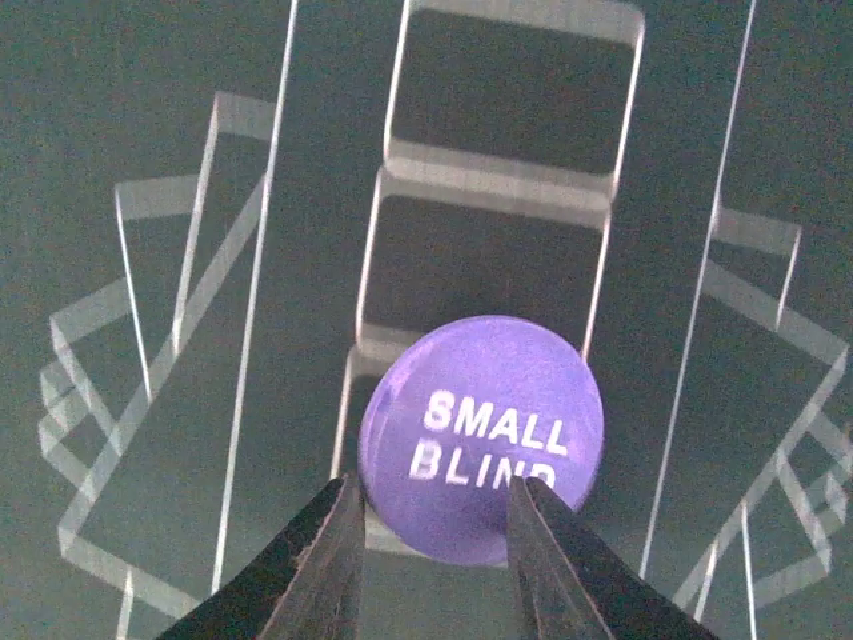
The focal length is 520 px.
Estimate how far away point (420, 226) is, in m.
0.100
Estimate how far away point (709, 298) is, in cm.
10.2
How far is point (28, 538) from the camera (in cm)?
10.3
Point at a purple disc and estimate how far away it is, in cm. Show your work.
Pixel: (489, 400)
Edges: (375, 512), (583, 362)
Apparent size = √((583 - 375)² + (512 - 362)²) = 256 px
Actual size ≈ 4.6 cm
Distance from the camera = focal length × actual size / apparent size = 520 × 4.6 / 256 = 9.3 cm
